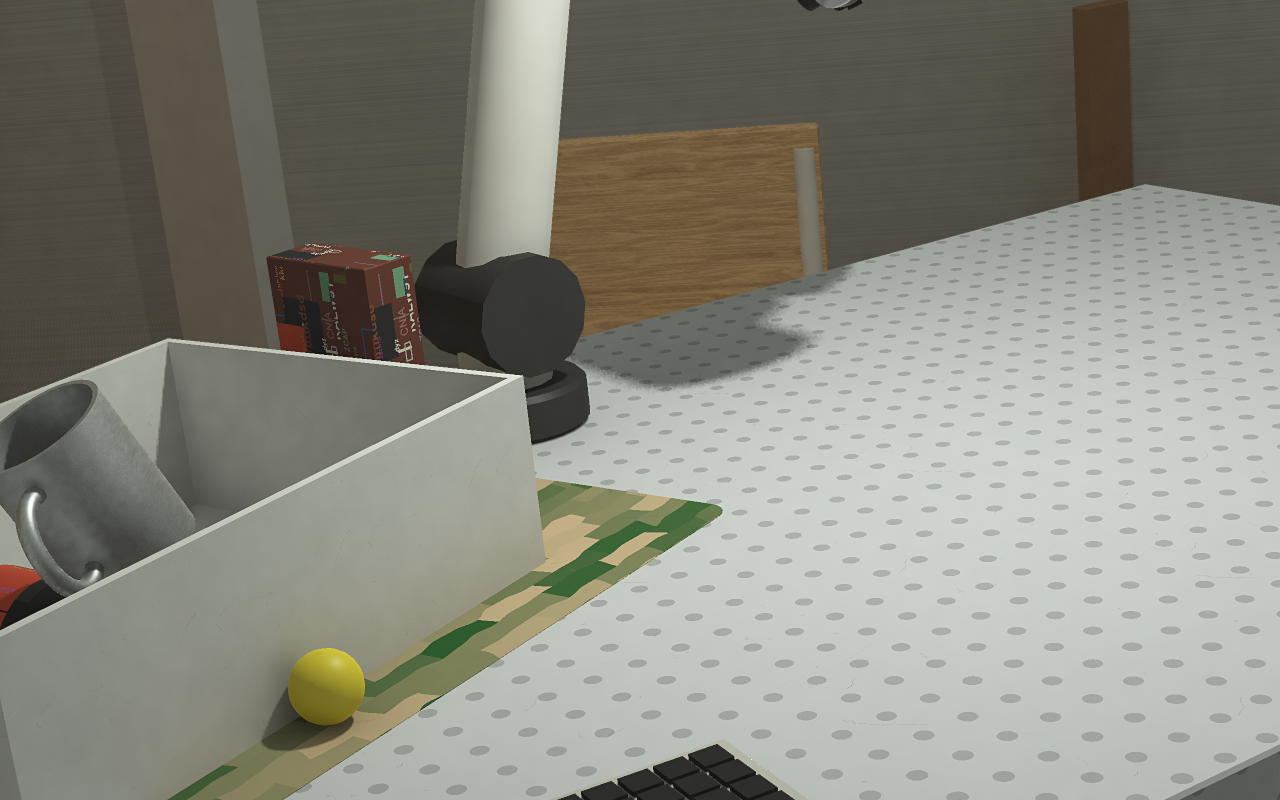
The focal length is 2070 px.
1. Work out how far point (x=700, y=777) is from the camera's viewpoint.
Roughly 95.0cm
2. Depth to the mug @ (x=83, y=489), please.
Roughly 102.3cm
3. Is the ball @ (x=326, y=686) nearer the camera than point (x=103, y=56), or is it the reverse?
The ball @ (x=326, y=686)
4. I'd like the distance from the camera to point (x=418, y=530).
Roughly 116.0cm
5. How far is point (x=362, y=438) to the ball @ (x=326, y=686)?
Roughly 28.2cm
